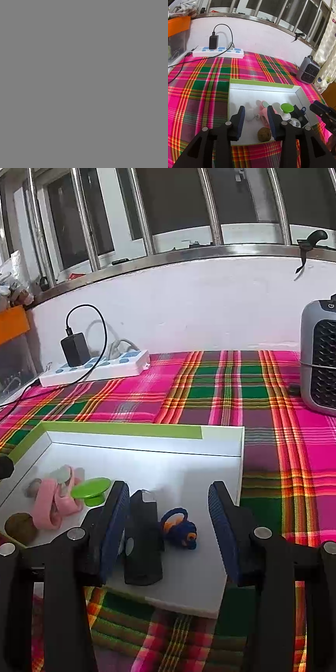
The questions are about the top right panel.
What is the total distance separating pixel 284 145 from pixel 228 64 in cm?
30.1

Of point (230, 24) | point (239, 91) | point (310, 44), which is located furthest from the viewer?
point (310, 44)

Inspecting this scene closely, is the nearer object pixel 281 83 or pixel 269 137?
pixel 269 137

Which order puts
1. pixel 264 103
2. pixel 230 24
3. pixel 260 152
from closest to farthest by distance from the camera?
pixel 260 152, pixel 264 103, pixel 230 24

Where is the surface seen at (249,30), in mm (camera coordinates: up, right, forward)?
(300, -16, 375)

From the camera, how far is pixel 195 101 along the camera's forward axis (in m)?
0.15

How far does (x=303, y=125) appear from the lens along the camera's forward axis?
0.506ft

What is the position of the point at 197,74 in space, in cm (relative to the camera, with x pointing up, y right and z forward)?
(3.2, -18.0, 21.7)

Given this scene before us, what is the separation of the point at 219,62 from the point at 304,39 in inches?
24.40

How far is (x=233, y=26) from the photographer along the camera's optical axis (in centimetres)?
33.9

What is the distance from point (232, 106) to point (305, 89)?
0.34m

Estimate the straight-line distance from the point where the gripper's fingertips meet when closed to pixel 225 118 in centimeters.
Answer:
7.2

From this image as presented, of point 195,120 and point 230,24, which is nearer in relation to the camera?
point 195,120

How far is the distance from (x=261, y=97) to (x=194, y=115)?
0.578 feet

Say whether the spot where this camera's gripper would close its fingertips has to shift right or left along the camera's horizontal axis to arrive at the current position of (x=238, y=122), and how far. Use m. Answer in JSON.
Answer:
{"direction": "left", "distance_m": 0.022}

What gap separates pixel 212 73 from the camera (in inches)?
9.40

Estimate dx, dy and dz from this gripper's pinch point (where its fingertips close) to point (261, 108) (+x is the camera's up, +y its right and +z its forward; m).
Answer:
(-0.019, 0.016, 0.061)

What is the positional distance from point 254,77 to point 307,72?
0.26 meters

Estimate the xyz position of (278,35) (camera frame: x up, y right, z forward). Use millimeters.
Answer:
(306, 159, 409)

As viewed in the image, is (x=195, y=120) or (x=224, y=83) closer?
(x=195, y=120)

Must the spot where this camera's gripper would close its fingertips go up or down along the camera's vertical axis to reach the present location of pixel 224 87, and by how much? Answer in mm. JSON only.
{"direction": "up", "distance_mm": 32}

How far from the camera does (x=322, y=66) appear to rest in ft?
1.64

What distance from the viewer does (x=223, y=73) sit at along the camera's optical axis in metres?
0.25

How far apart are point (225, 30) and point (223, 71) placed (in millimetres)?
270

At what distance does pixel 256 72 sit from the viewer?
0.30 meters

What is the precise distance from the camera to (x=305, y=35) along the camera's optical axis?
44.5 cm

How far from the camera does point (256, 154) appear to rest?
105 millimetres
